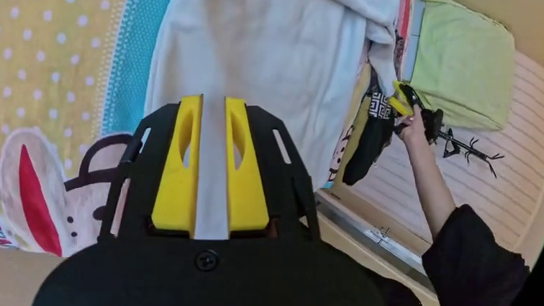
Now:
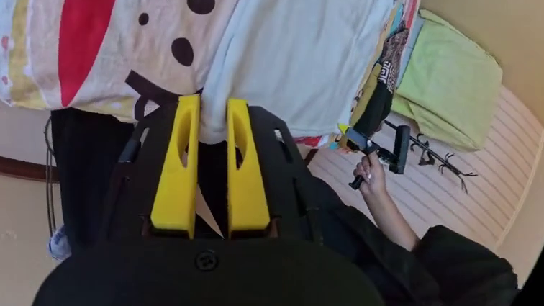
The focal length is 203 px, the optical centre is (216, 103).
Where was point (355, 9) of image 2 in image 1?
[304, 91]
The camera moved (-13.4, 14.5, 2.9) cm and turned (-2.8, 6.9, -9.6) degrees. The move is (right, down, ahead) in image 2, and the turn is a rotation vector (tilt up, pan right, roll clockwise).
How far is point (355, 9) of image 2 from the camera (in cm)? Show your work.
Match in image 1: (304, 91)
Lens distortion: too large to triangulate
Depth by eye ≈ 27.4 cm
